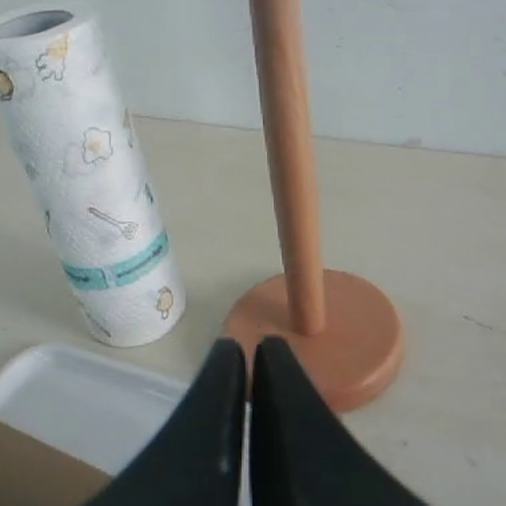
The width of the printed paper towel roll at <40, 56> is 7.4 cm.
The wooden holder at <341, 325> and the white tray at <98, 407> are 17.8 cm apart.
The longest visible dimension of the printed paper towel roll at <40, 56> is 25.1 cm.
From the look of it, the wooden holder at <341, 325> is 45.8 cm from the camera.
In camera coordinates, the white tray at <98, 407> has a depth of 45.7 cm.
